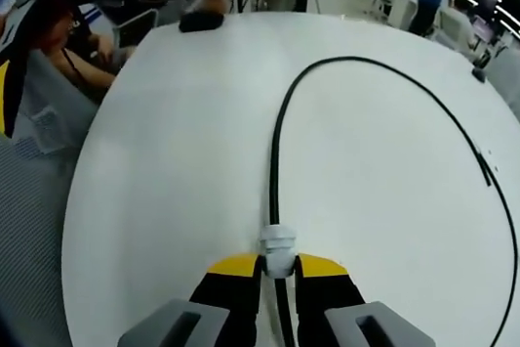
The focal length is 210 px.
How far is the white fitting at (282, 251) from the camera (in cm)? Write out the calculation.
True span ~ 1.7 cm
Opposite edges: (263, 251), (295, 251)
Apparent span = 295 - 263 = 32 px
Depth = focal length * true span / apparent span = 210 * 1.7 / 32 = 11.2 cm
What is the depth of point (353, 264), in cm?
13.3
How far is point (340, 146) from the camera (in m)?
0.196
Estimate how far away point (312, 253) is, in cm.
13.8
